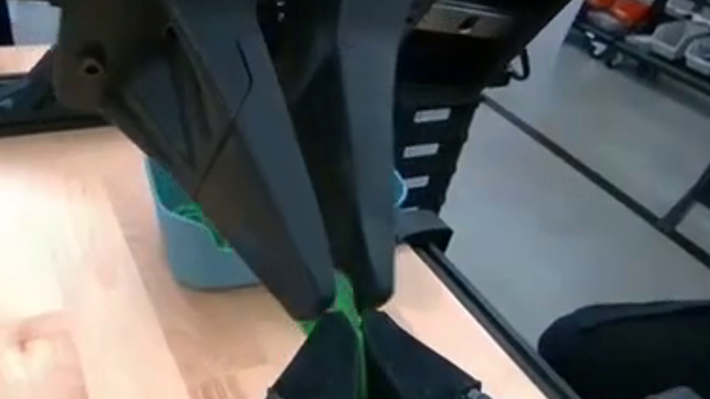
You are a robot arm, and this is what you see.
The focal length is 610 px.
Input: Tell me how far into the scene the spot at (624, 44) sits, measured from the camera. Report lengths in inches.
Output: Roughly 131.0 in from the viewpoint.
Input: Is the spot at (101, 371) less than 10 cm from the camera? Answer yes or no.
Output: No
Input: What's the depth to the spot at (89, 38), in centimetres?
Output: Somewhere near 12.2 cm.
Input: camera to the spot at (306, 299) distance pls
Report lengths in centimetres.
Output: It's about 10.6 cm away.
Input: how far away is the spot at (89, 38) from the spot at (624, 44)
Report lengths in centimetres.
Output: Straight line: 358.8 cm.
